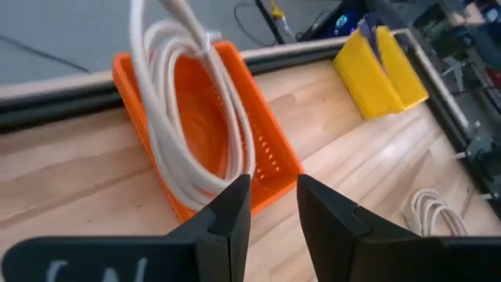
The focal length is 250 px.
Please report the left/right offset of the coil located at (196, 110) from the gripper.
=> left: 0.071 metres
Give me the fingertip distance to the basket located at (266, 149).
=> about 0.146 metres
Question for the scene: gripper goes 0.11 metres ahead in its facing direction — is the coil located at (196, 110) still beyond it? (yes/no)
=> yes
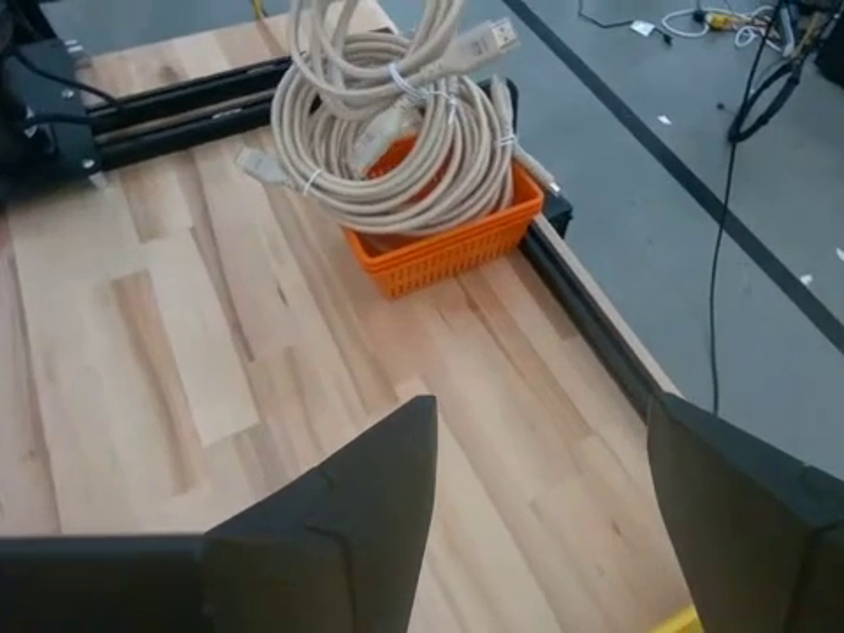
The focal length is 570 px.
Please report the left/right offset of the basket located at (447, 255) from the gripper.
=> left: 0.050 metres
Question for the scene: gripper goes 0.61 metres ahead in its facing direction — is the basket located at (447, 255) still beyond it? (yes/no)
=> no
